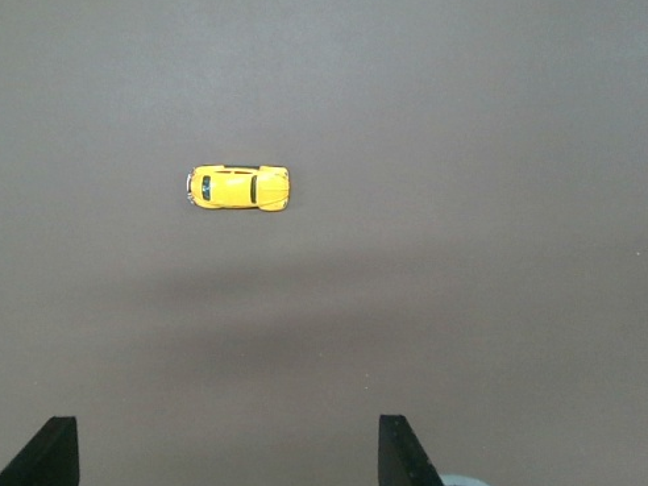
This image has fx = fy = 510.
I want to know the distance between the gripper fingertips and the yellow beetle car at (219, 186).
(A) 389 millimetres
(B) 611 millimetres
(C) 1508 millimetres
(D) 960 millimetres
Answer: (A)
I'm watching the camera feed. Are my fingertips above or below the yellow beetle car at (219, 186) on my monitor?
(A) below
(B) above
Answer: (A)
